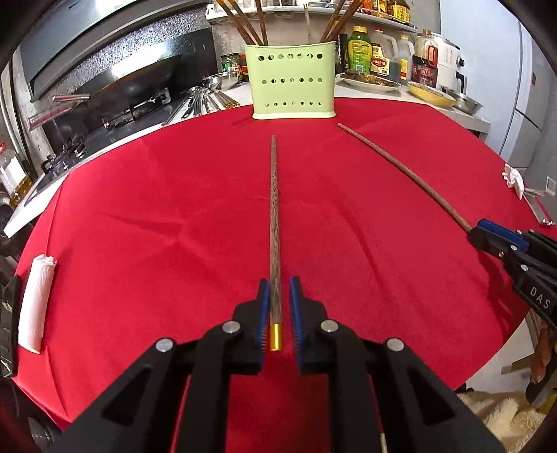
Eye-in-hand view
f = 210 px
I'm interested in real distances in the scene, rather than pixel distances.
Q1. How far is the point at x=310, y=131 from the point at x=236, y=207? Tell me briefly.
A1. Close to 173 mm.

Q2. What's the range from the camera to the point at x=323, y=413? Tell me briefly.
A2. Approximately 82 mm.

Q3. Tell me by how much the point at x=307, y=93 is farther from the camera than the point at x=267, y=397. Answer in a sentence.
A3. It's 192 mm farther away.

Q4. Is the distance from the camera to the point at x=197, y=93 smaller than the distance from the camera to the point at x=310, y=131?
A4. No

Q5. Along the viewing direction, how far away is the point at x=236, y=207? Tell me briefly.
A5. About 185 mm from the camera.

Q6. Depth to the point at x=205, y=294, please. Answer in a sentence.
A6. It's 134 mm away.

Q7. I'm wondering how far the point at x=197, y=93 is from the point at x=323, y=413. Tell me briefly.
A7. Roughly 779 mm in a straight line.

